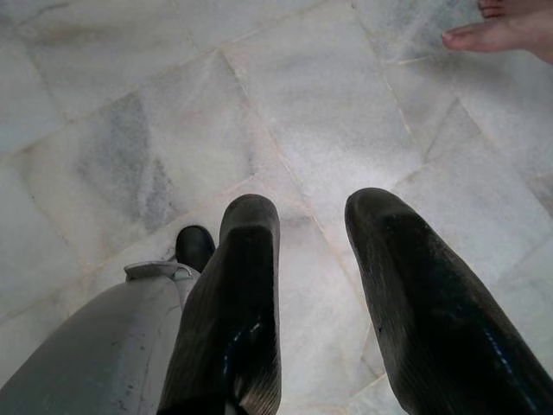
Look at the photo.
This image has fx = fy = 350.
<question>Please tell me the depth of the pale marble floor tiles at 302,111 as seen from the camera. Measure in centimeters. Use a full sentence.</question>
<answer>Along the camera's viewing axis, the pale marble floor tiles at 302,111 is 64.1 centimeters out.</answer>
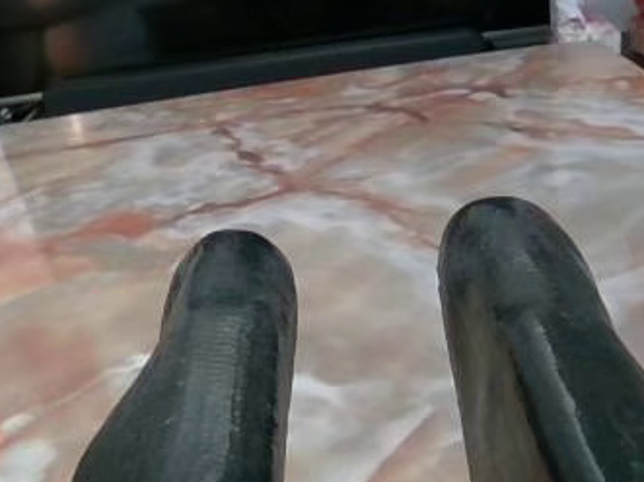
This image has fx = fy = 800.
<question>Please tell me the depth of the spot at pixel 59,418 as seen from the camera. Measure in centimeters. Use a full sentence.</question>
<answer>Along the camera's viewing axis, the spot at pixel 59,418 is 32.0 centimeters out.</answer>
